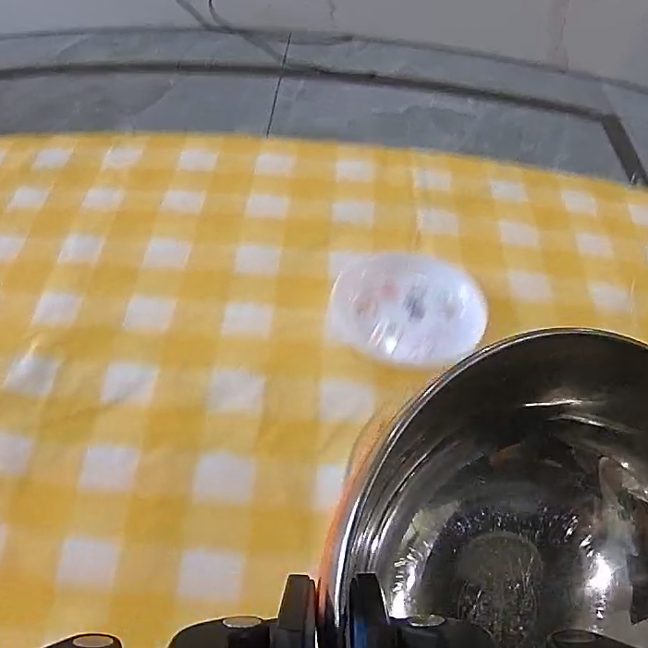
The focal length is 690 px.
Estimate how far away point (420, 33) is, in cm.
145.4
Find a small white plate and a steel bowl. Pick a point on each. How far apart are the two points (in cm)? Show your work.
Small white plate: pixel (407, 309), depth ≈ 42.8 cm
Steel bowl: pixel (566, 480), depth ≈ 18.2 cm
Offset in the image plane ≈ 9.1 cm
Depth offset = 42.8 - 18.2 = 24.6 cm
Straight-line distance = sqrt(offset in the image plane^2 + depth offset^2) = sqrt(9.1^2 + 24.6^2) = 26.2 cm
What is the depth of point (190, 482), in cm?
35.1
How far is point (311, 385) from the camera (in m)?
0.392
